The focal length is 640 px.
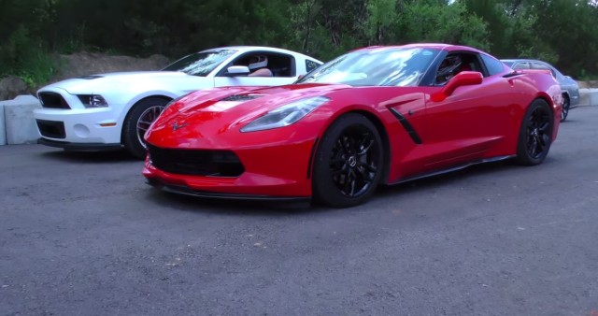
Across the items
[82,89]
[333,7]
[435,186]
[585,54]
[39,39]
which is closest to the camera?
[435,186]

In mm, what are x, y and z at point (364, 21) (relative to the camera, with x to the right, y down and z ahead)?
(2021, -4170, 19703)

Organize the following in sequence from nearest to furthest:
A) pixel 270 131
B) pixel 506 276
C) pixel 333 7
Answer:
1. pixel 506 276
2. pixel 270 131
3. pixel 333 7

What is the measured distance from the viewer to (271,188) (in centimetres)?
462

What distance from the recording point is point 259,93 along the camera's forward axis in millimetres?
5320

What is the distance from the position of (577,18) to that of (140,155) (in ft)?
76.8

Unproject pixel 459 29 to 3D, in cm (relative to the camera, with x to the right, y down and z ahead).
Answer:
(491, -394, 1969)

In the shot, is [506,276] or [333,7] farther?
[333,7]

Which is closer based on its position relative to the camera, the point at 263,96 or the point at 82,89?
the point at 263,96

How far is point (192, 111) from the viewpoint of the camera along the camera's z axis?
5113 millimetres

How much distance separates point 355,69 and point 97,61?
8.72 meters

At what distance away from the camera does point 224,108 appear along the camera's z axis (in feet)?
16.3

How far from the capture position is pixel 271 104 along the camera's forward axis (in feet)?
15.9

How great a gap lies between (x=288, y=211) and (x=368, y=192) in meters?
0.69

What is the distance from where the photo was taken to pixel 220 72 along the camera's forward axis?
313 inches

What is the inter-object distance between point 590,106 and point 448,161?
53.6 feet

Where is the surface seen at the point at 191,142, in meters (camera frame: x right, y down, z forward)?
(-0.79, -0.11, 4.72)

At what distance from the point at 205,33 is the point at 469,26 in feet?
32.4

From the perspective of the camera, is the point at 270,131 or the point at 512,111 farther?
the point at 512,111

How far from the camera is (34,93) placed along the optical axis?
37.9 ft

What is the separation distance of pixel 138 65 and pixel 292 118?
383 inches

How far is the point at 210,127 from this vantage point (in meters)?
4.75

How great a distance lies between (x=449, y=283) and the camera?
3.49 metres
